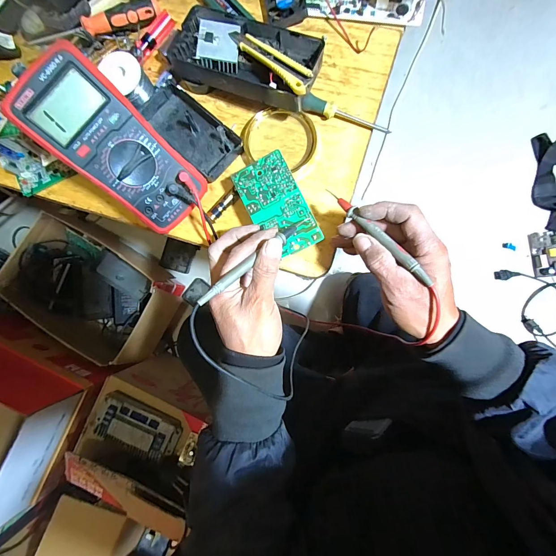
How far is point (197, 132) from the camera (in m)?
0.36
